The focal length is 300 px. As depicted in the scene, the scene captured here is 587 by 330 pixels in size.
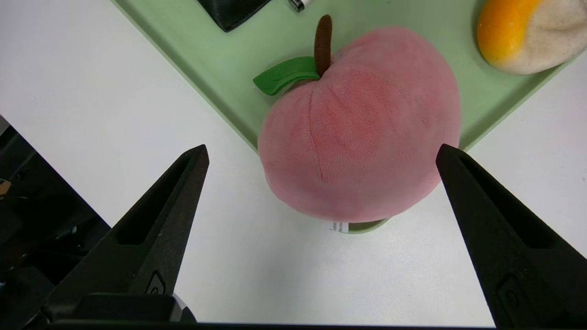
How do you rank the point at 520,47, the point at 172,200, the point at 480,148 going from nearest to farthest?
the point at 172,200 → the point at 520,47 → the point at 480,148

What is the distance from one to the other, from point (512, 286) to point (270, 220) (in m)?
0.18

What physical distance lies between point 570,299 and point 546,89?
8.44 inches

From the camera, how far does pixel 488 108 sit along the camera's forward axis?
21.6cm

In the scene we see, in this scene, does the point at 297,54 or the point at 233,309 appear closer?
the point at 297,54

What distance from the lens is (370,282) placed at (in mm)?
241

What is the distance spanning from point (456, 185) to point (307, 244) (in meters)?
0.16

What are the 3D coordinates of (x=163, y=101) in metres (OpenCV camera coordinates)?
(-0.105, -0.053, 0.237)

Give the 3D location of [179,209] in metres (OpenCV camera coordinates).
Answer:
(-0.035, 0.013, 0.090)

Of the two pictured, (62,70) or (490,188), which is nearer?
(490,188)

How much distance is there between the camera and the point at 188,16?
22.5 centimetres

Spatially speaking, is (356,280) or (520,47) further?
(356,280)

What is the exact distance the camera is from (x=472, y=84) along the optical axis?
8.46 inches

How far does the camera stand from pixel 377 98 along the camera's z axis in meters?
0.17

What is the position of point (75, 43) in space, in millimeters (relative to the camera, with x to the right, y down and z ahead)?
(-177, -100, 237)

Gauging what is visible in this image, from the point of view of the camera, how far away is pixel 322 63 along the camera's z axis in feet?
0.65

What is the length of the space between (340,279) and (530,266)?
0.19 m

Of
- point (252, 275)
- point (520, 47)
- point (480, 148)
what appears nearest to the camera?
point (520, 47)

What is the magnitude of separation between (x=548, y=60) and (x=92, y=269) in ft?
0.84

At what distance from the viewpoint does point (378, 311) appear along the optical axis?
24.3 centimetres

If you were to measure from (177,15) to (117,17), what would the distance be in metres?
0.05

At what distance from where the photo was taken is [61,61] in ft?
0.79

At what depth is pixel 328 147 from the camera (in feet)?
0.56
